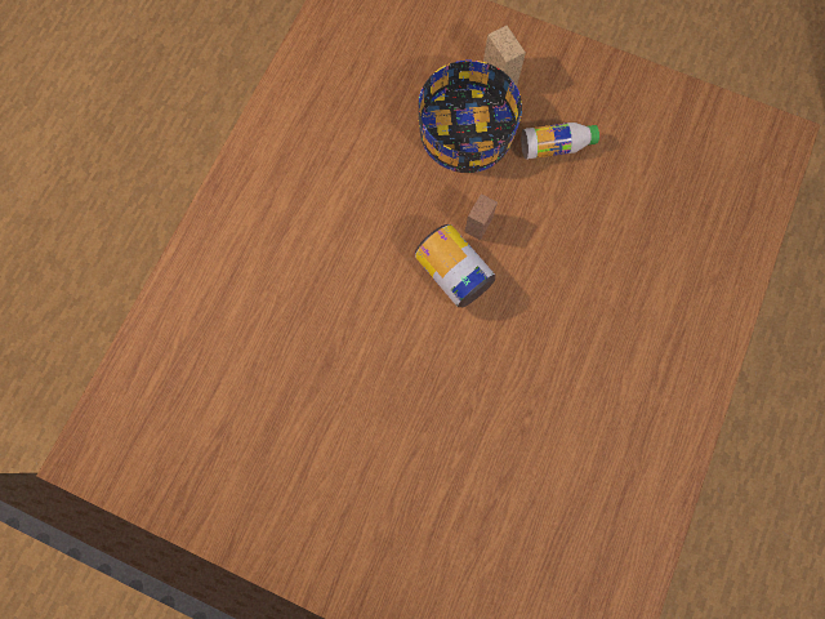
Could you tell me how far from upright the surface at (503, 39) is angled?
90 deg
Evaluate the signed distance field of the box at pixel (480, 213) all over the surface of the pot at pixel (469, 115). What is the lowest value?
6.4 cm
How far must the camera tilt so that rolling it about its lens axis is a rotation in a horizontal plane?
14 deg
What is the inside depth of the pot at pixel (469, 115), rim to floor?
7.1 cm
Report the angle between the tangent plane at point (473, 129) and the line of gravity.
90 deg
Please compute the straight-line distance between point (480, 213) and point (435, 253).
9.2 cm
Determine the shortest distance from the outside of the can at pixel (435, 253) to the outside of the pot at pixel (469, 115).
10.7 cm
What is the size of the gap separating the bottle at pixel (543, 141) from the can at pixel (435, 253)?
17.4 cm
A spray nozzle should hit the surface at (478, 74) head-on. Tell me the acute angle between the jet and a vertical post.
88 deg
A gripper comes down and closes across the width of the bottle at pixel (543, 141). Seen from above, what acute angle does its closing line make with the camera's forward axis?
8 deg
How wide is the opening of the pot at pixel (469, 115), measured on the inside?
15.7 cm
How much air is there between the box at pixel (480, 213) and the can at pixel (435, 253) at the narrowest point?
2.0 cm
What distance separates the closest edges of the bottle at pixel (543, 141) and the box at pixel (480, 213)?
11.1 cm
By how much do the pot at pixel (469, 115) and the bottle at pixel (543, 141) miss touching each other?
1.0 cm
